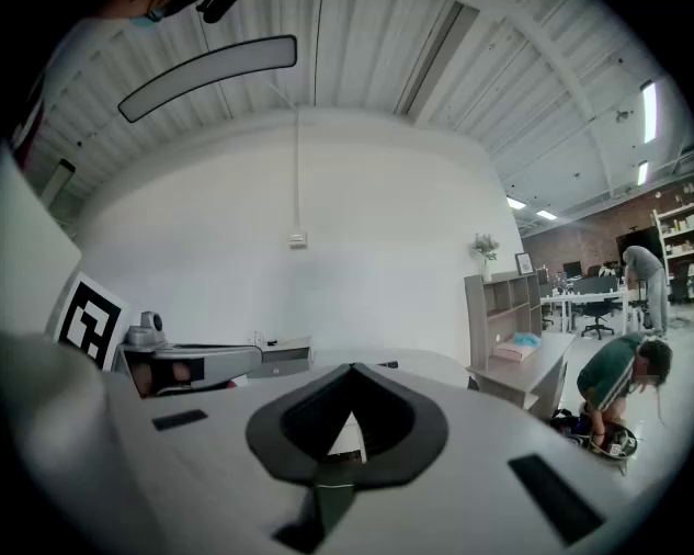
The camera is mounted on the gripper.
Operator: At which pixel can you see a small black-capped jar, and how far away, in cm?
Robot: Not visible
Operator: Find any box and give the pixel.
Robot: (281,351)
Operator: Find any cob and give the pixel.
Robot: Cob not visible
